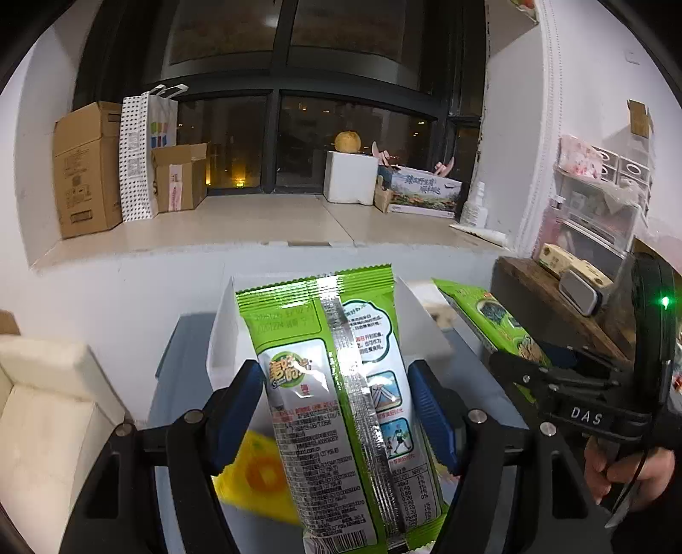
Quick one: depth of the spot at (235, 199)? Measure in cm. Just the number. 84.2
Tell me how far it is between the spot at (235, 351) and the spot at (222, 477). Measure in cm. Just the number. 22.6
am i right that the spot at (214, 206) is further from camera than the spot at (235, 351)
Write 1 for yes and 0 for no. 1
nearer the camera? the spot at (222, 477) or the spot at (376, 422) spot at (376, 422)
